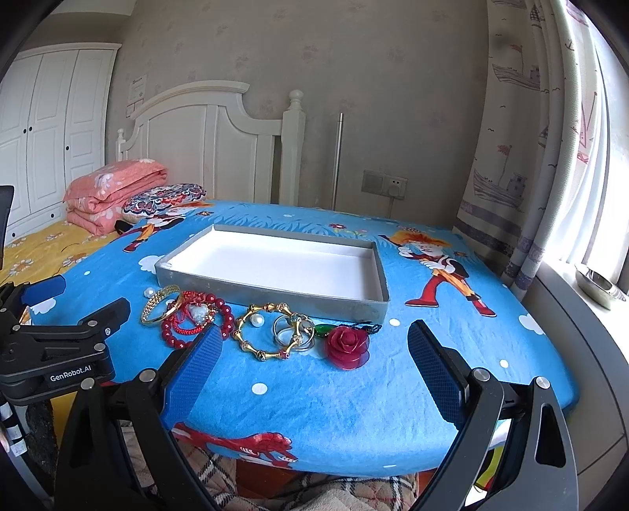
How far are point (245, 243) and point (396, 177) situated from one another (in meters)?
0.695

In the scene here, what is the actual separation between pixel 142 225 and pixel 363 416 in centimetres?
57.5

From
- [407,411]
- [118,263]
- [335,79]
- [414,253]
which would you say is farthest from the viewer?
[335,79]

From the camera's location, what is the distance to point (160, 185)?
1.112m

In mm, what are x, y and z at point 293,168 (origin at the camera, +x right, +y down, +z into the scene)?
(-91, -365, 915)

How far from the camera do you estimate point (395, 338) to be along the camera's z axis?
0.238 meters

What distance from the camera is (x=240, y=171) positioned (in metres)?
1.012

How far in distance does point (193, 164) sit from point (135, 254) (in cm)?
93.1

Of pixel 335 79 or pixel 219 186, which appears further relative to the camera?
pixel 219 186

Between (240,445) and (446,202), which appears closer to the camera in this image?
(240,445)

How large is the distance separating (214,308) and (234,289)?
0.104ft

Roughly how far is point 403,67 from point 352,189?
564 mm

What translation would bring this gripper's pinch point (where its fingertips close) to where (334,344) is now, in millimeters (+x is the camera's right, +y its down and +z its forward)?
(15, 38, 76)

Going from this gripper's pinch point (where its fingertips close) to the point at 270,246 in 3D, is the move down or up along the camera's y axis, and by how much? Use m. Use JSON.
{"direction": "up", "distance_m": 0.060}

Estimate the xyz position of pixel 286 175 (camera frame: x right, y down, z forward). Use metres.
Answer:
(-0.121, -0.340, 0.933)

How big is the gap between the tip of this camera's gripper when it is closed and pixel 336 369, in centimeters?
9.4

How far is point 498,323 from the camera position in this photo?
0.260 metres

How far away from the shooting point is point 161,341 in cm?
19.8

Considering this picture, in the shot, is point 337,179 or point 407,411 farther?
point 337,179

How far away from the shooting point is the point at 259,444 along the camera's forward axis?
13.7cm

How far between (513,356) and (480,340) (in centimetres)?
5.2

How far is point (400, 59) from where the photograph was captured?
65.9 cm

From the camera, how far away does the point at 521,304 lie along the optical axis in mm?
302

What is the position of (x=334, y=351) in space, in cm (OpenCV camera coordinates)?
(1.6, 8.0, 20.3)

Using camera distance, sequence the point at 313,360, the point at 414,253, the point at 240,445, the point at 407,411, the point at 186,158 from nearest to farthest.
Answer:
1. the point at 240,445
2. the point at 407,411
3. the point at 313,360
4. the point at 414,253
5. the point at 186,158

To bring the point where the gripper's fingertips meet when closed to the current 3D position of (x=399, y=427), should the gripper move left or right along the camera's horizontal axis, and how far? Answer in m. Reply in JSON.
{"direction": "right", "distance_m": 0.063}

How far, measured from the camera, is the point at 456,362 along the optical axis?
0.074m
